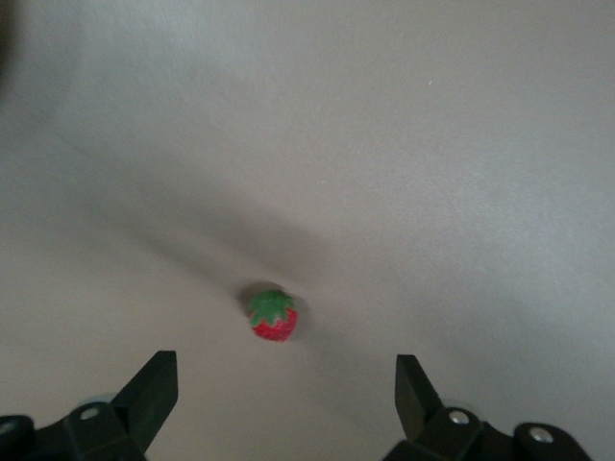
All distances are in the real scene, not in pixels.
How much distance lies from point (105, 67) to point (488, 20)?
22.6 cm

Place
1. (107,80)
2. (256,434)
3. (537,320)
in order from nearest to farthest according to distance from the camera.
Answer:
(107,80) < (537,320) < (256,434)

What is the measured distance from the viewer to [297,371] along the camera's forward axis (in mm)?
260

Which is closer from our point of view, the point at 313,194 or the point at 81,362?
the point at 313,194

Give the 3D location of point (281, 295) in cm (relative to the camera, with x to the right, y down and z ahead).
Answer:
(-1.9, 3.9, 24.3)

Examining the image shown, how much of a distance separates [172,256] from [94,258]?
0.171ft

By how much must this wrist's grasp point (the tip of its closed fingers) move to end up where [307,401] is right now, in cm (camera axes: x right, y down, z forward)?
(0.9, 5.7, 10.1)

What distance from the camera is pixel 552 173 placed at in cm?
22.9

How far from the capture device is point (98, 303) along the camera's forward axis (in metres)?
0.25

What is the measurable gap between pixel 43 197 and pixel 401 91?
233 mm

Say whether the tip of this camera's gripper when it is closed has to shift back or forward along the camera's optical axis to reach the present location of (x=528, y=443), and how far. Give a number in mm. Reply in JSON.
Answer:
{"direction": "back", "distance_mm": 71}

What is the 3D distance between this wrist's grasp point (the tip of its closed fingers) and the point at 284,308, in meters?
0.07

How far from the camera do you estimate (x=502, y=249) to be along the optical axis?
0.24 metres

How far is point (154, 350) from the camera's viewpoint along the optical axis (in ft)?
0.84

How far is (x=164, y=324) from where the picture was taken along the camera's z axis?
0.25 meters

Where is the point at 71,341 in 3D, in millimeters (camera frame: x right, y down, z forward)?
(-166, 74, 257)

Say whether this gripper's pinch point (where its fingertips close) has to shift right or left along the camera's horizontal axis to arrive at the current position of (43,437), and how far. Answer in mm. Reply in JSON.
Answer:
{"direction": "left", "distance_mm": 62}

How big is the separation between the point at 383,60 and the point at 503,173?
0.331 ft

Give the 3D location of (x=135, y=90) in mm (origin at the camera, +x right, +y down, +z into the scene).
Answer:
(-105, -87, 222)

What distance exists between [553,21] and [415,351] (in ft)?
0.72

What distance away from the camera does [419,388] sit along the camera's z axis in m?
0.12

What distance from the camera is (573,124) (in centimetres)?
22.3

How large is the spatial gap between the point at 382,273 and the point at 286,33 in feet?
0.52

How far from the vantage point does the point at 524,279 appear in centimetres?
24.4

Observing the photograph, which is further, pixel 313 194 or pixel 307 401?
pixel 307 401

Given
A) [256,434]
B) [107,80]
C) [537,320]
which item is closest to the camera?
[107,80]

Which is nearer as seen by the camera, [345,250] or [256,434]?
[345,250]
